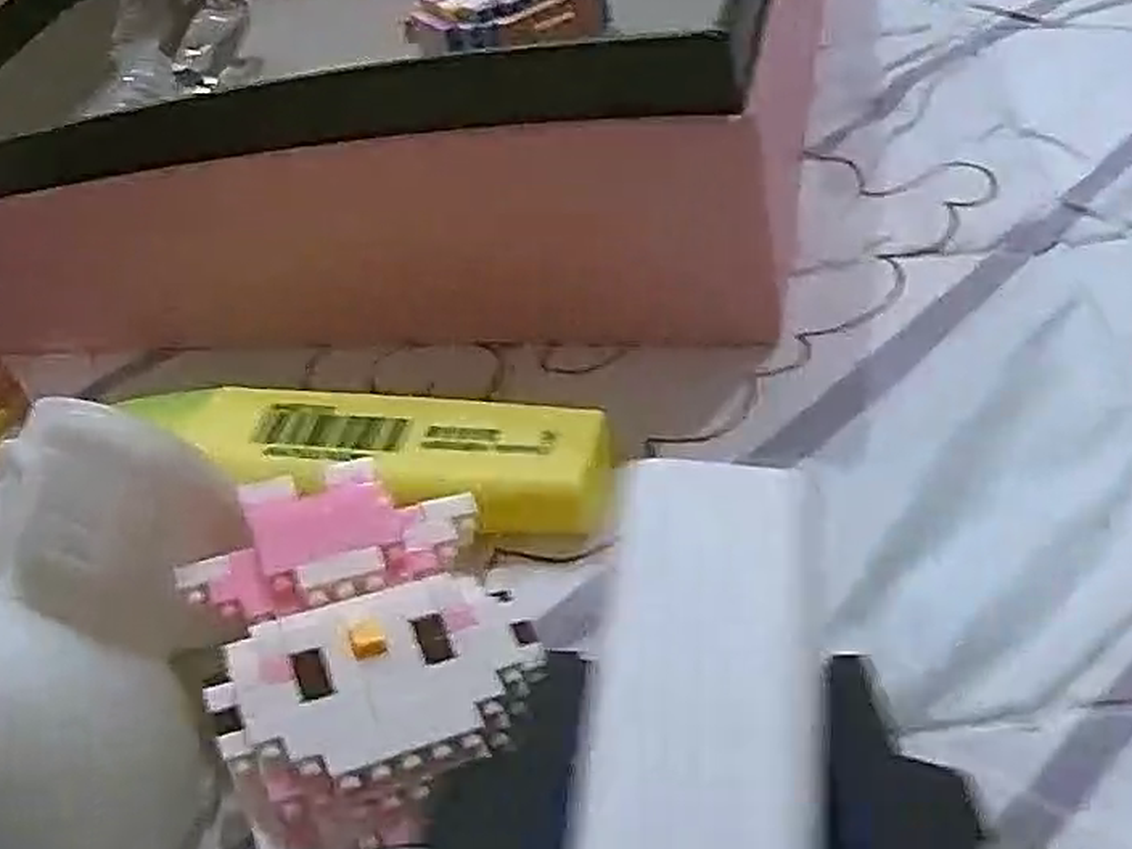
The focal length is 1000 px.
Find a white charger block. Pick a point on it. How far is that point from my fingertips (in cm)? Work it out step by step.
Where the fingertips would meet: pixel (705, 712), depth ≈ 12.9 cm
White charger block: pixel (703, 697), depth ≈ 9.7 cm
Forward = object depth − fingertip depth = 9.7 − 12.9 = -3.2 cm
Right of the fingertips ≈ 0.0 cm
Down from the fingertips ≈ -1.1 cm
Straight-line distance = √(forward² + right² + down²) = √((-3.2)² + 0.0² + (-1.1)²) = 3.4 cm
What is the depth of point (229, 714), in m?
0.108
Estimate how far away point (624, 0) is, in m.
0.281
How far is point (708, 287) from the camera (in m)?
0.166
